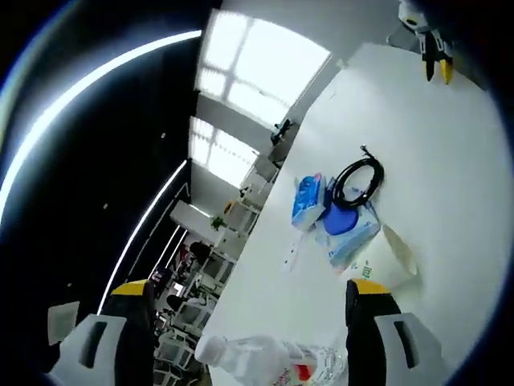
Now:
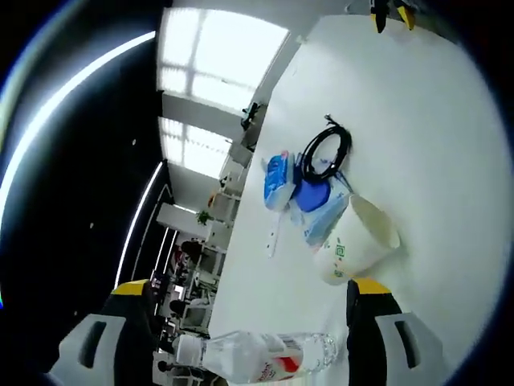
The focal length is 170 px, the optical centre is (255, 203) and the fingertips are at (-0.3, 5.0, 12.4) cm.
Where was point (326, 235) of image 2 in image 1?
[350, 258]
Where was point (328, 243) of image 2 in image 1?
[355, 264]
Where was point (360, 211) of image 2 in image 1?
[390, 239]
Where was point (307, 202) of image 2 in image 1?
[334, 225]
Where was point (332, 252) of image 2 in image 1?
[358, 273]
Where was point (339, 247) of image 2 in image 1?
[366, 269]
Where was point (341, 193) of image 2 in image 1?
[369, 222]
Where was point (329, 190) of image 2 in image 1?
[357, 217]
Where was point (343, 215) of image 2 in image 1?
[373, 241]
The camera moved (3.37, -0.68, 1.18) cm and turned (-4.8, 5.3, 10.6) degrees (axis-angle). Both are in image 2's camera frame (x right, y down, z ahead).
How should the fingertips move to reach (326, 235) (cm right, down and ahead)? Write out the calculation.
In image 1: (350, 258)
Lens distortion: too large to triangulate
Depth by eye ≈ 24.6 cm
Right of the camera ≈ 11.1 cm
Down from the camera ≈ 5.0 cm
Offset = (right, down, depth) − fingertips = (11.1, 5.0, 24.6) − (-0.3, 5.0, 12.4) = (11.4, 0.0, 12.2) cm
Between the fingers? no
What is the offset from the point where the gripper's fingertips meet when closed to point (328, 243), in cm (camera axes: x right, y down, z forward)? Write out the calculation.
In image 1: (355, 264)
Lens distortion: too large to triangulate
Depth by eye ≈ 16.5 cm
Right of the camera ≈ 7.7 cm
Down from the camera ≈ 4.2 cm
Offset = (right, down, depth) − fingertips = (7.7, 4.2, 16.5) − (-0.3, 5.0, 12.4) = (8.0, -0.8, 4.1) cm
Between the fingers? no
